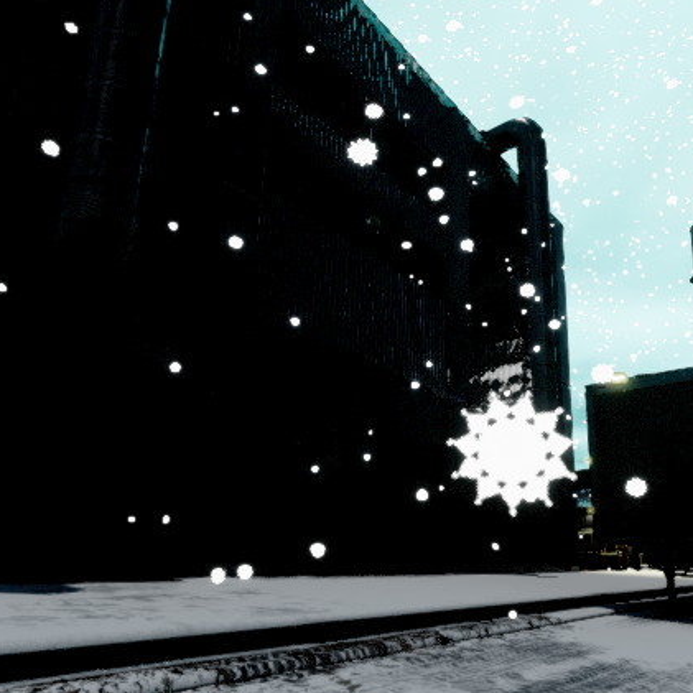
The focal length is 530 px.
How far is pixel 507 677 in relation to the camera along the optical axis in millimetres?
3685

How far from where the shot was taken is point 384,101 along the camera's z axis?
52.4 ft

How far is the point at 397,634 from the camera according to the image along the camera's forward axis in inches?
192

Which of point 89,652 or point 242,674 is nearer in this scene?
point 89,652

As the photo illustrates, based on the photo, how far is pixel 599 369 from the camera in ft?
14.8

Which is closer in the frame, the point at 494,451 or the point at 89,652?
the point at 494,451

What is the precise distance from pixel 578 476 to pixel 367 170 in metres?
56.8

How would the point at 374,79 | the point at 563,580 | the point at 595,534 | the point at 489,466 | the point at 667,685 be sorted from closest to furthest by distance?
the point at 489,466
the point at 667,685
the point at 595,534
the point at 563,580
the point at 374,79

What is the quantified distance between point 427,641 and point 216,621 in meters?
2.13

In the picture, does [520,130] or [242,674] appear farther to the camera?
[520,130]

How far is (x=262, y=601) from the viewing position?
5.42m

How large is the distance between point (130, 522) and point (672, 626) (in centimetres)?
822

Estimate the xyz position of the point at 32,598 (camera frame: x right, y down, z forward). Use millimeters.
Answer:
(-3087, 2495, 4895)

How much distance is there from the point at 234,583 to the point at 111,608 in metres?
3.37

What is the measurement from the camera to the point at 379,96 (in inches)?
623

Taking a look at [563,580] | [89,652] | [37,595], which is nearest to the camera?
[89,652]

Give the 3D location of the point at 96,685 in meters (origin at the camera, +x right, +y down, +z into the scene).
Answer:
(-1.42, 1.93, 2.75)

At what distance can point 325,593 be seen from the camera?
6678 mm

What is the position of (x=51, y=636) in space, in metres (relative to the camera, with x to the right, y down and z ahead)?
(-1.75, 1.73, 2.93)

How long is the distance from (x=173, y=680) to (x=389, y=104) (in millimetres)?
15963

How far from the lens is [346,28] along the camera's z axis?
1530cm

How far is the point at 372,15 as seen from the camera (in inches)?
629

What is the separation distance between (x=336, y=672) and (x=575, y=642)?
320 centimetres
